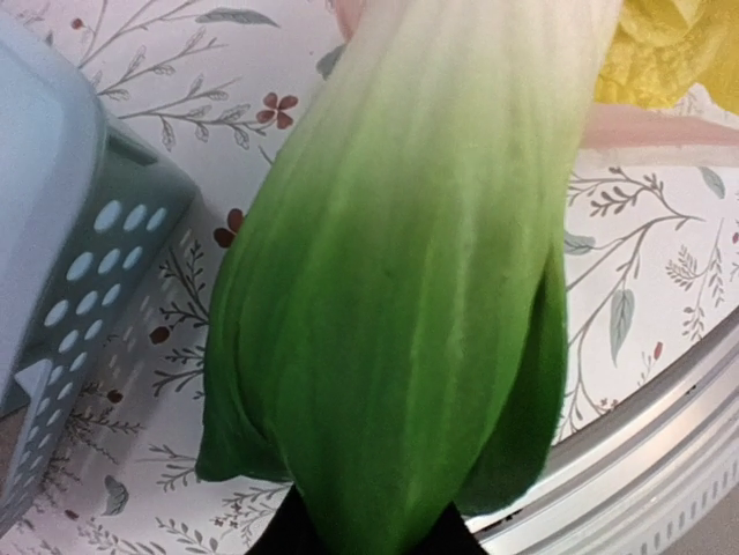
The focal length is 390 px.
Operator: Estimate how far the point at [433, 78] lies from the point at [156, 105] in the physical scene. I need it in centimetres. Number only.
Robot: 11.7
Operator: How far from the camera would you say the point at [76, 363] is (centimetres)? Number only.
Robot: 10.9
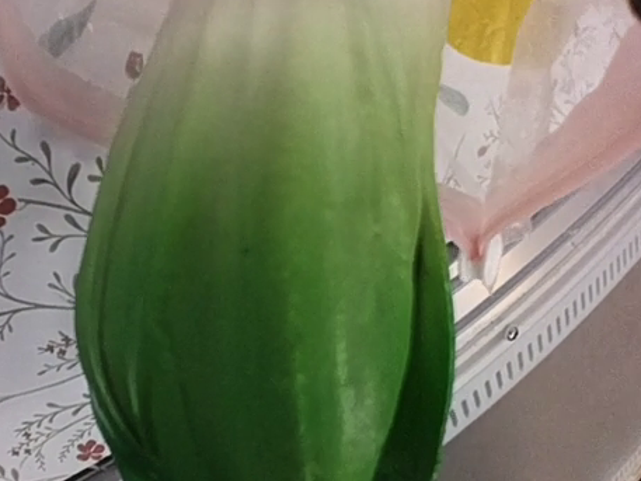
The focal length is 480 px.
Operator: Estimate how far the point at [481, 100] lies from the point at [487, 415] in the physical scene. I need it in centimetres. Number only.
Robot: 22.1
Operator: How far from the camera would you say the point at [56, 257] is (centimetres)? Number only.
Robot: 18.0
